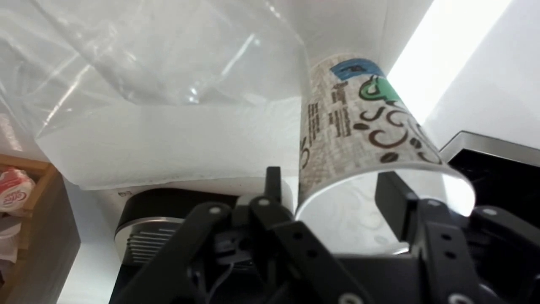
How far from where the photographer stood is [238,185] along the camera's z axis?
322 millimetres

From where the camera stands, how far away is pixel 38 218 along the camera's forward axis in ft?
0.906

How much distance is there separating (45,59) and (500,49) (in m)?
0.310

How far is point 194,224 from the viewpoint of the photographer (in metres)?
0.107

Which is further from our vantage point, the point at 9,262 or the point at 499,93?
the point at 9,262

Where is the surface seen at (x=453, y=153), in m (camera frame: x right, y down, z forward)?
(0.167, 0.000, 0.287)

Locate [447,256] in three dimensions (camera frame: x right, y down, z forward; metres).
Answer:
(0.049, 0.029, 0.087)

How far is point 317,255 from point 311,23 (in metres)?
0.156

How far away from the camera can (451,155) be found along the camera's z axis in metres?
0.289

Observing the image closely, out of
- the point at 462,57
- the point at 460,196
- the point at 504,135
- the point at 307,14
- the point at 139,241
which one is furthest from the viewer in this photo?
the point at 139,241

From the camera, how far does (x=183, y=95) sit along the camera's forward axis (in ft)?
0.768

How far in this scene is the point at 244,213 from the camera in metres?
0.123

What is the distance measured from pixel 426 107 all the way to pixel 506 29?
7.0 cm

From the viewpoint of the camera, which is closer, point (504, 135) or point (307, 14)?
point (307, 14)

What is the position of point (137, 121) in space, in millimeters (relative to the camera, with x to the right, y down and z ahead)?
(-110, -26, 252)

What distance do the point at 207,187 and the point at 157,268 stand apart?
24.1cm

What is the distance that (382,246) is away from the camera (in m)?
0.189

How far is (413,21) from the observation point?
19.6cm

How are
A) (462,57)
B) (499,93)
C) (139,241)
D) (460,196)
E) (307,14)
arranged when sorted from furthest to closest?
(139,241), (499,93), (462,57), (307,14), (460,196)

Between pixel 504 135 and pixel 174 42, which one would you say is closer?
pixel 174 42

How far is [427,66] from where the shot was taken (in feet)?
0.722

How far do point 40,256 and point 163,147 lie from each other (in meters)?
0.163

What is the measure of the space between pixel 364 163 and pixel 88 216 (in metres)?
0.352
